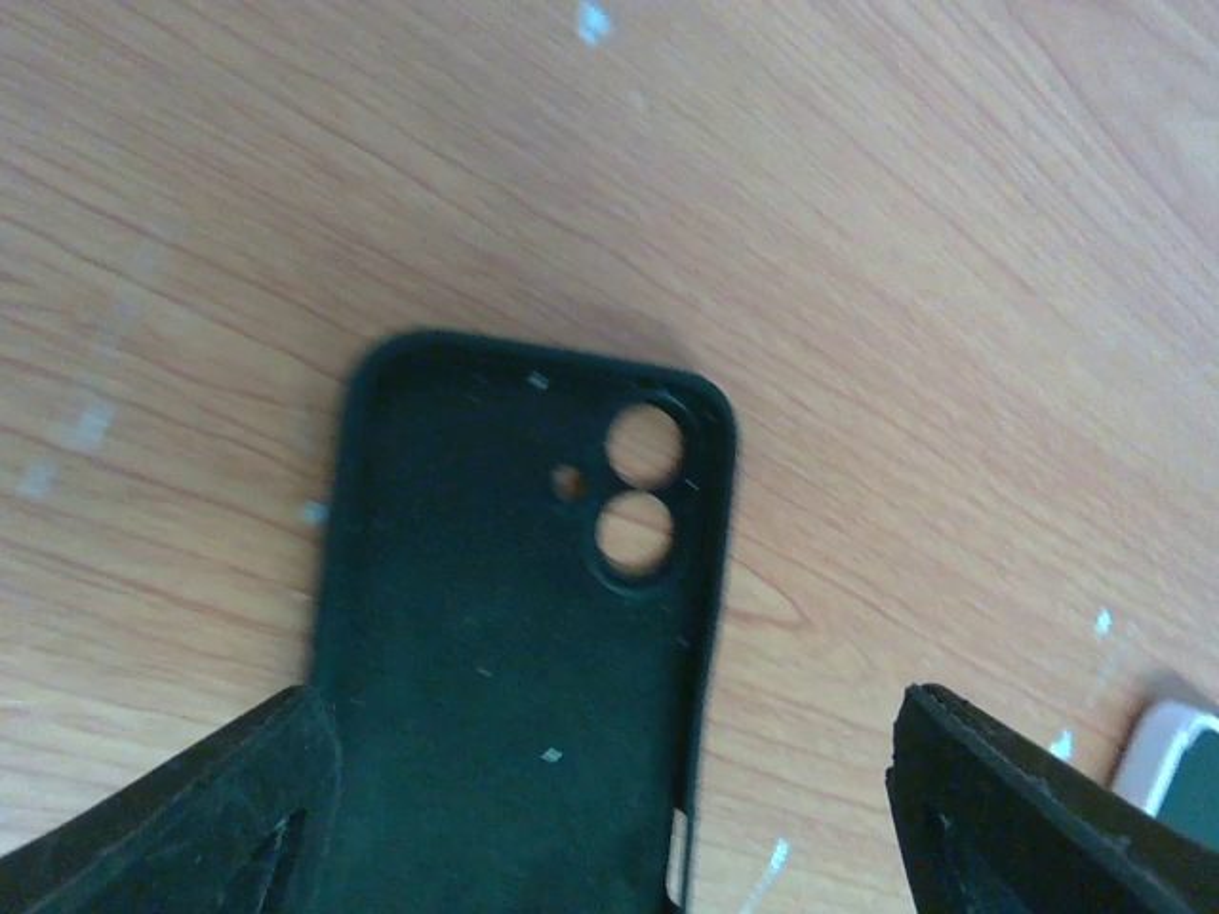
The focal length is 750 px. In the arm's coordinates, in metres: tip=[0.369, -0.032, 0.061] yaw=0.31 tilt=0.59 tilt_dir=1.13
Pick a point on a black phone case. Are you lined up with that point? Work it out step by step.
Black phone case: pixel (515, 684)
Where the gripper would land: (502, 639)
Gap right in the picture ≈ 0.002 m
Gap up in the picture ≈ -0.009 m
Picture right, in the arm's axes = (cos(yaw), sin(yaw)) = (cos(0.31), sin(0.31)) = (0.952, 0.305)
Picture up, in the arm's axes = (-sin(yaw), cos(yaw)) = (-0.305, 0.952)
Move = gap right × picture right + gap up × picture up = 0.002 × (0.952, 0.305) + (-0.009) × (-0.305, 0.952) = (0.005, -0.008) m
New position = tip + move = (0.369, -0.032) + (0.005, -0.008) = (0.374, -0.040) m
Distance to move = √(0.005² + (-0.008)²) = 0.009 m
Lined up (within 0.02 m)? 0.009 < 0.02, so yes
